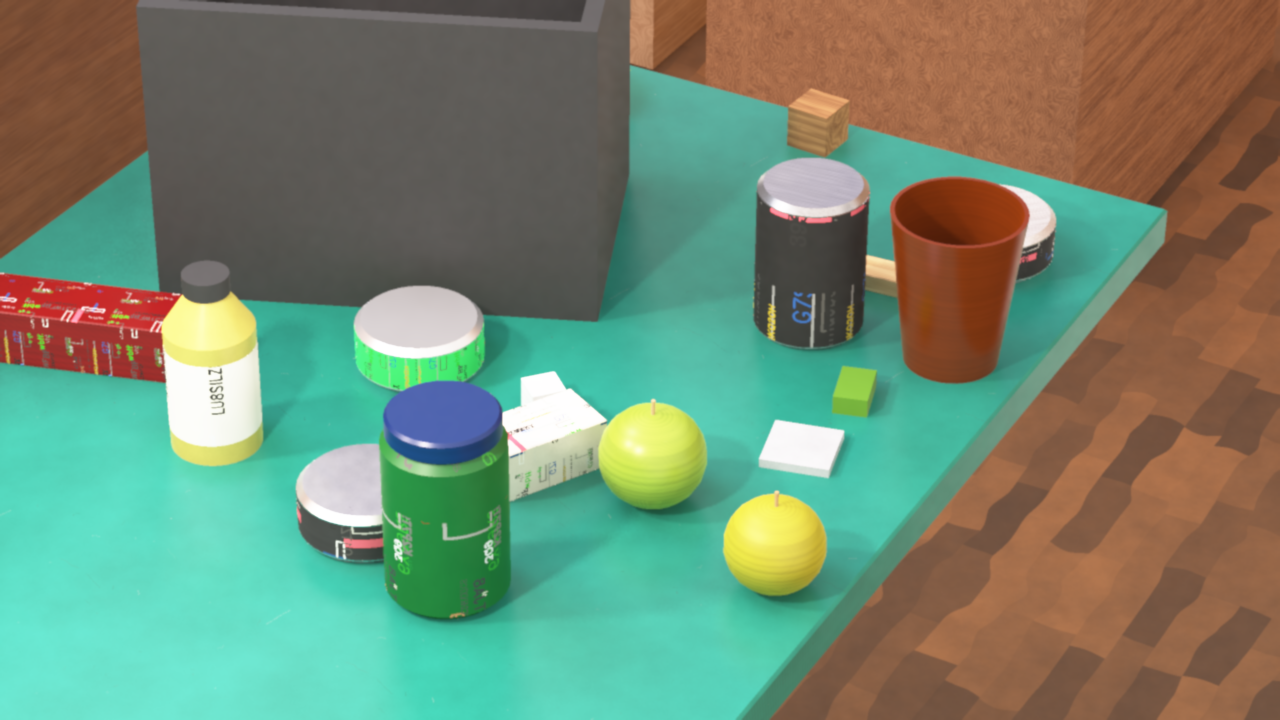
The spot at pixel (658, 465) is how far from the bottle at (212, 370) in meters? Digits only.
0.28
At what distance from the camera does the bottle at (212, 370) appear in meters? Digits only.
2.17
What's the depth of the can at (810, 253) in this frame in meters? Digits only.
2.28
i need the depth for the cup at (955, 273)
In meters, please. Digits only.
2.23
